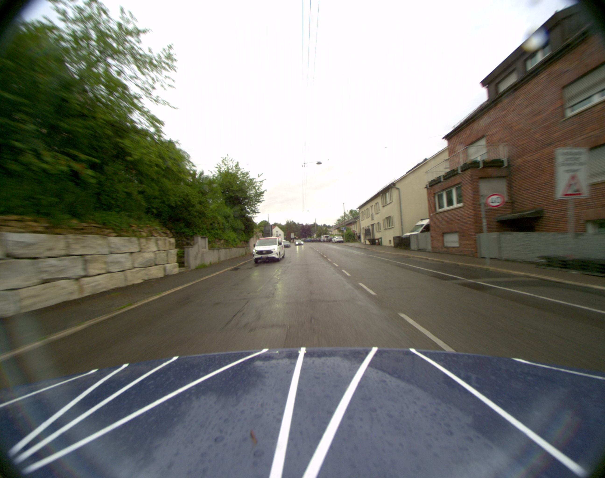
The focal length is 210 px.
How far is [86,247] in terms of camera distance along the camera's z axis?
23.2 ft

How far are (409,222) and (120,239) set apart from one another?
2199 centimetres

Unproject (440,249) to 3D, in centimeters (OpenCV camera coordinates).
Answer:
(904, 52, 1402)

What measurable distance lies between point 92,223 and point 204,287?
4718mm

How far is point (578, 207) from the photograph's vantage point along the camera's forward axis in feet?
27.6

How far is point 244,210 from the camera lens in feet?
84.5

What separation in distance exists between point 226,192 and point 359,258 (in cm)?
1906

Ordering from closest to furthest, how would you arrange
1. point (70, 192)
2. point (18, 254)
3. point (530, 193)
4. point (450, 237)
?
point (18, 254) < point (70, 192) < point (530, 193) < point (450, 237)

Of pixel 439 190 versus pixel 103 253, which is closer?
pixel 103 253

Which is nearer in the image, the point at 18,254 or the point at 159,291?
the point at 18,254

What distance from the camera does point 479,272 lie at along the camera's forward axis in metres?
8.90

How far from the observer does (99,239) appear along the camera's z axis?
305 inches

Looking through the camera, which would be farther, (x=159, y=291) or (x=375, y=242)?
(x=375, y=242)

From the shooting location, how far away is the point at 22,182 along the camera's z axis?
6.62m

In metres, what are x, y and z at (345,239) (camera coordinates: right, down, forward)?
(9.14, -0.32, 46.65)

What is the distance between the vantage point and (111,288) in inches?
299

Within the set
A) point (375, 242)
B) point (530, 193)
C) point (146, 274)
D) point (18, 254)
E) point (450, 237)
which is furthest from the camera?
point (375, 242)

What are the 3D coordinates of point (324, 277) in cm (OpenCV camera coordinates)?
(89, 156, 915)

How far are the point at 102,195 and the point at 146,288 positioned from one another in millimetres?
4163

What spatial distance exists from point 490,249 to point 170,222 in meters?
20.0

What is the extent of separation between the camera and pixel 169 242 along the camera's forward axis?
11.2 meters

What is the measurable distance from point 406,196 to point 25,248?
2400 cm

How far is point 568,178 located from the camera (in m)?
6.68
